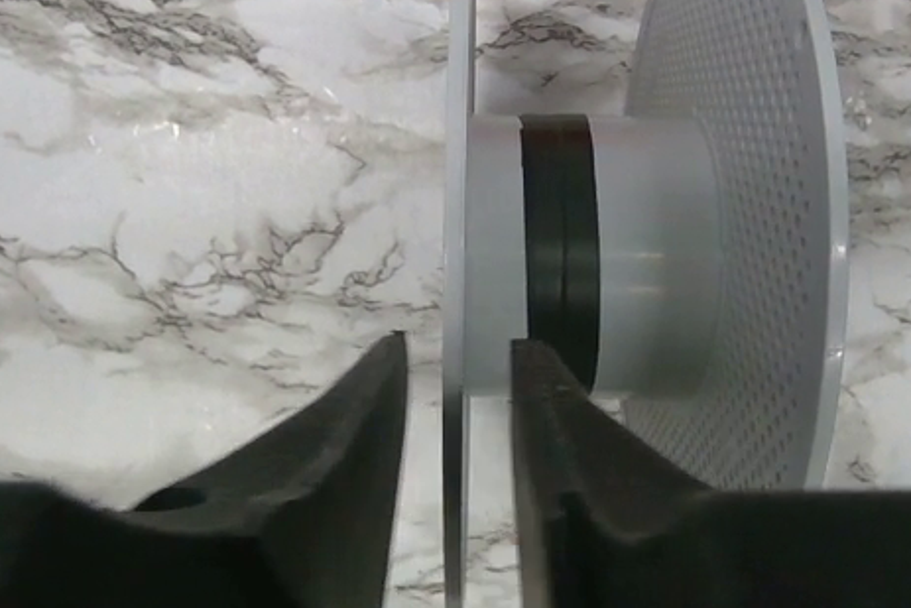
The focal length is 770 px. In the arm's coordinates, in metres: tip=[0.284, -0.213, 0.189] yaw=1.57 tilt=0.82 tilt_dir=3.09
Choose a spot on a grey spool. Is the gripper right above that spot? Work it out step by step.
Grey spool: at (721, 170)
Where the gripper would land: (464, 360)
Offset right in the picture: about 0.060 m
Offset up in the picture: about 0.038 m
Picture right, in the arm's axes = (cos(yaw), sin(yaw)) = (cos(1.57), sin(1.57)) = (0.001, 1.000)
Picture up, in the arm's axes = (-sin(yaw), cos(yaw)) = (-1.000, 0.001)
Move = offset right * picture right + offset up * picture up = 0.060 * (0.001, 1.000) + 0.038 * (-1.000, 0.001) = (-0.038, 0.060) m
Target = tip + move = (0.284, -0.213) + (-0.038, 0.060) = (0.246, -0.153) m
Length of the move = sqrt((-0.038)^2 + 0.060^2) = 0.071 m
Lined up (within 0.02 m)? 0.071 >= 0.02, so no
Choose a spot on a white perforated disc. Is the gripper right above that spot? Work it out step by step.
White perforated disc: at (734, 48)
Where the gripper would land: (464, 360)
Offset right in the picture: about 0.060 m
Offset up in the picture: about 0.064 m
Picture right, in the arm's axes = (cos(yaw), sin(yaw)) = (cos(1.57), sin(1.57)) = (0.001, 1.000)
Picture up, in the arm's axes = (-sin(yaw), cos(yaw)) = (-1.000, 0.001)
Move = offset right * picture right + offset up * picture up = 0.060 * (0.001, 1.000) + 0.064 * (-1.000, 0.001) = (-0.064, 0.060) m
Target = tip + move = (0.284, -0.213) + (-0.064, 0.060) = (0.220, -0.153) m
Length of the move = sqrt((-0.064)^2 + 0.060^2) = 0.088 m
Lined up (within 0.02 m)? 0.088 >= 0.02, so no
